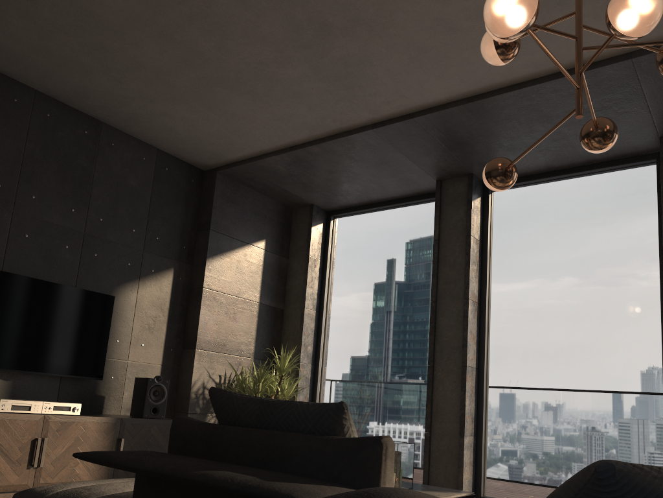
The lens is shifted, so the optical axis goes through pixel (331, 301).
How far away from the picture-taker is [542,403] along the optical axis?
488cm

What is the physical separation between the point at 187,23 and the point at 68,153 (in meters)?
1.78

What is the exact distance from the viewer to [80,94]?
15.1ft

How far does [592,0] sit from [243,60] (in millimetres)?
2197

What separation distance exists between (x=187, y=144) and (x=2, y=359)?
2.46 meters

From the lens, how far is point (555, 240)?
16.6ft

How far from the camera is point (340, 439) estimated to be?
1.38m

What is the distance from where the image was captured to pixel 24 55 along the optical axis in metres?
4.10

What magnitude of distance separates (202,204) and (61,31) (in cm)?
224

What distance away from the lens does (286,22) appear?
3526mm

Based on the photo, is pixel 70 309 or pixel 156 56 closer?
pixel 156 56

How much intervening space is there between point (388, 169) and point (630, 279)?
2316 mm

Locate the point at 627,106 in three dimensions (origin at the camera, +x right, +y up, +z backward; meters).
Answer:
(2.10, 1.39, -4.06)

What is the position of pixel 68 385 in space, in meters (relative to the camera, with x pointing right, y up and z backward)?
(-2.13, -0.68, -4.65)

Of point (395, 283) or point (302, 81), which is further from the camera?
point (395, 283)

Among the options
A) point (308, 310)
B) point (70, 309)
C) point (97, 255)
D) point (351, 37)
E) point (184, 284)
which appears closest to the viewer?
point (351, 37)

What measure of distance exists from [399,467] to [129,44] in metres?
3.25

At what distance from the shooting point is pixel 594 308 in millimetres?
4774

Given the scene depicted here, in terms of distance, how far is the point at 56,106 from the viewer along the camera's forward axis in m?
4.68

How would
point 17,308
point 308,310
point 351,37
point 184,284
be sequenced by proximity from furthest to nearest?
point 308,310
point 184,284
point 17,308
point 351,37

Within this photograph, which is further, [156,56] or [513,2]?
[156,56]

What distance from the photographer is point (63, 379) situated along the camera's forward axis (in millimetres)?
4618

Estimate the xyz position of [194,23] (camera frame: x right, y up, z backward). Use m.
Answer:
(-0.86, 1.75, -3.60)
